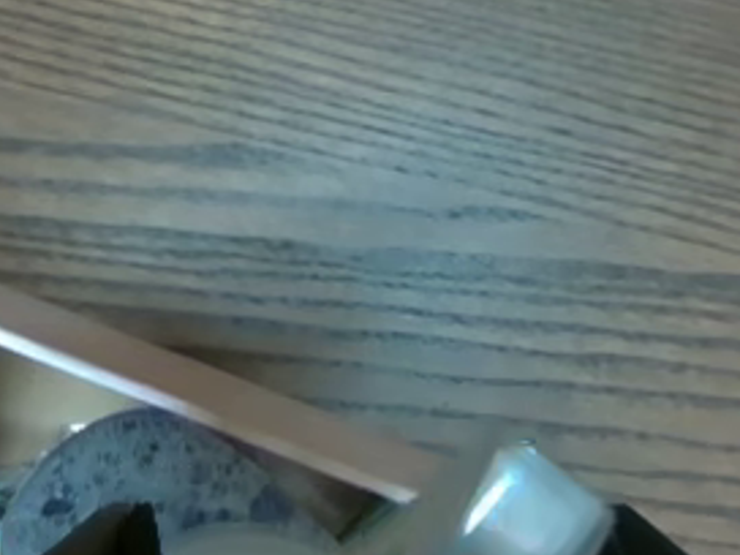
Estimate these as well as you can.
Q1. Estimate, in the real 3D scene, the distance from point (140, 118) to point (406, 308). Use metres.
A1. Approximately 0.091 m

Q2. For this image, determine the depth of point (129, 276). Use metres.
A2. Approximately 0.239 m

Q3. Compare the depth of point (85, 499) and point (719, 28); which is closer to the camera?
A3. Point (85, 499)

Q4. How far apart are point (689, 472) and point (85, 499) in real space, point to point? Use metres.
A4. Approximately 0.164 m

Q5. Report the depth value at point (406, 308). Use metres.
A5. Approximately 0.245 m

